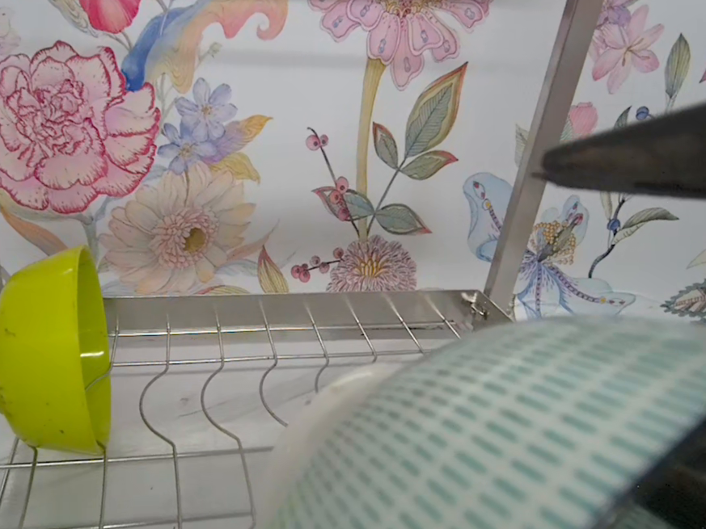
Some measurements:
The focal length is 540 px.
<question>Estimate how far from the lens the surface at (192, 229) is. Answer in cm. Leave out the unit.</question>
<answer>47.9</answer>
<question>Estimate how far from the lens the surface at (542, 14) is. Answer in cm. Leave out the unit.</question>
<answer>49.7</answer>
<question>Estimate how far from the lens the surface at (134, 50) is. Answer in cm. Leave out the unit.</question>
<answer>41.1</answer>
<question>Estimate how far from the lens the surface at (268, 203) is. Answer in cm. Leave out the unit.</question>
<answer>49.3</answer>
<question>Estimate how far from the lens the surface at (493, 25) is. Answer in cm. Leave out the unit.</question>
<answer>49.0</answer>
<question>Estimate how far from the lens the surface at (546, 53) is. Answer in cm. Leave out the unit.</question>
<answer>51.3</answer>
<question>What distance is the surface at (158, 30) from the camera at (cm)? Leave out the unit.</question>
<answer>41.1</answer>
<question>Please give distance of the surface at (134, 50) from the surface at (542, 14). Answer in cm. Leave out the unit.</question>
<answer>34.1</answer>
